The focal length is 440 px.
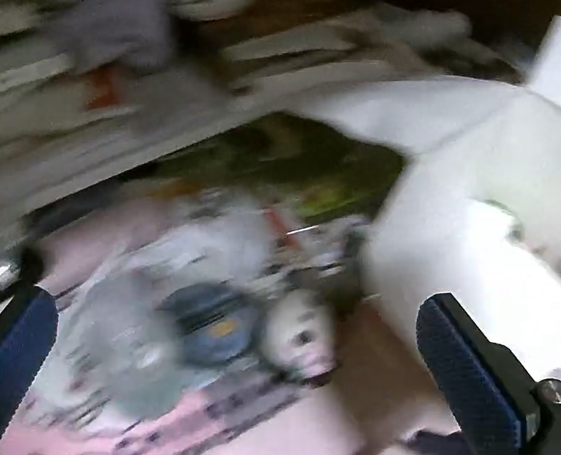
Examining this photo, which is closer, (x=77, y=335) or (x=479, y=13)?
(x=77, y=335)

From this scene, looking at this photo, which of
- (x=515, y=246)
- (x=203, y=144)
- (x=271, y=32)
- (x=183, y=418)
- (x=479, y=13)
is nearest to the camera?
(x=515, y=246)

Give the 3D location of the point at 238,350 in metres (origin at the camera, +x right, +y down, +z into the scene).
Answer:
(-0.025, 0.078, 0.269)

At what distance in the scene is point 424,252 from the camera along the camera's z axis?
215 mm

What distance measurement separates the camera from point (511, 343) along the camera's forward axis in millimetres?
176

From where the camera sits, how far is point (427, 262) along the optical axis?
0.700 ft

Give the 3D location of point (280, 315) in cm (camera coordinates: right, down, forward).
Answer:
(0.1, 5.5, 27.4)

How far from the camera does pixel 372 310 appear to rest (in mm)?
320

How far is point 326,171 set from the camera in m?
0.407

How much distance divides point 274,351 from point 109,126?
0.636 feet

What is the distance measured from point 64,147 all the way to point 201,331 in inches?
6.31

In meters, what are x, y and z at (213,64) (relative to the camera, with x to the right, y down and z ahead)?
(-0.056, -0.137, 0.351)

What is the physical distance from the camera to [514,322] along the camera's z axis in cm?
17.8

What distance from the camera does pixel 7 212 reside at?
0.862 feet

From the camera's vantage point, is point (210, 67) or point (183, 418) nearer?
point (183, 418)

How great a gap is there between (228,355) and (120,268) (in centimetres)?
11.2

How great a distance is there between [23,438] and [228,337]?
148 millimetres

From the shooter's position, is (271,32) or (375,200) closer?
(271,32)

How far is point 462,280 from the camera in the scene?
7.81 inches

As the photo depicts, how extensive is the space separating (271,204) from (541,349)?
26.5 centimetres

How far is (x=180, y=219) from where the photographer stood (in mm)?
351

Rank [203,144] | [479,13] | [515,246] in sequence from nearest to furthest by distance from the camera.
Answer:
[515,246] < [203,144] < [479,13]

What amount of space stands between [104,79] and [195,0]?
10.1 centimetres
